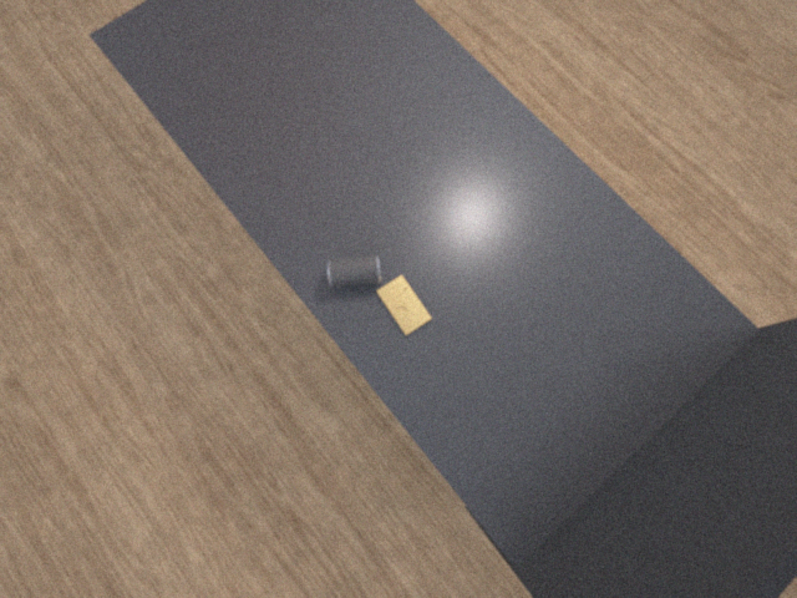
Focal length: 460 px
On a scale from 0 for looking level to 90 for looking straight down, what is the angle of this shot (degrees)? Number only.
75
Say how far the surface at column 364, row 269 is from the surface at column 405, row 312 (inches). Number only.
5.6
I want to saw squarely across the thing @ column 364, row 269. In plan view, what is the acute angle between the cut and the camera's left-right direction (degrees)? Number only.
84
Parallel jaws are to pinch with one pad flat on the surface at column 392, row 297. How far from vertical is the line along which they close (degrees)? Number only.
0
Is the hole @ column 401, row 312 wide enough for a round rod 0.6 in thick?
yes
